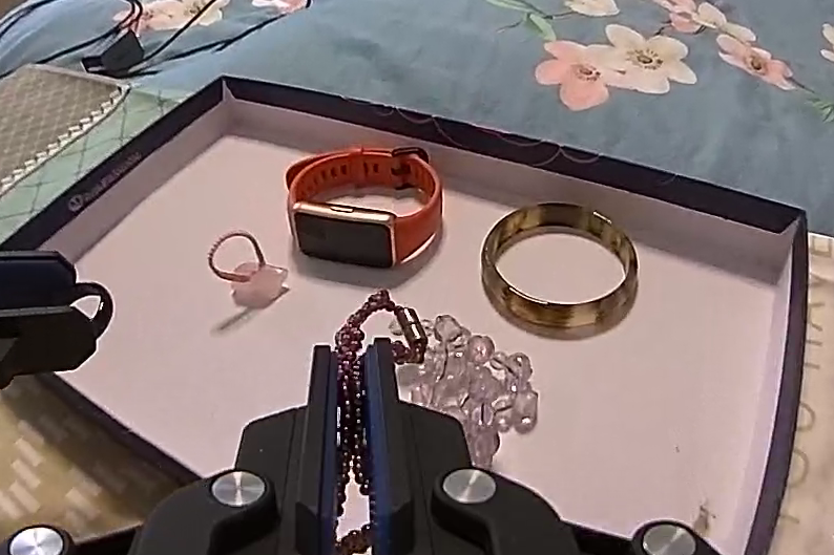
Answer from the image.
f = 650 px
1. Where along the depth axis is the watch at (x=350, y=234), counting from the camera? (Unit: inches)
10.0 in.
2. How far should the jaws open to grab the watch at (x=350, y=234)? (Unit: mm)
62 mm.
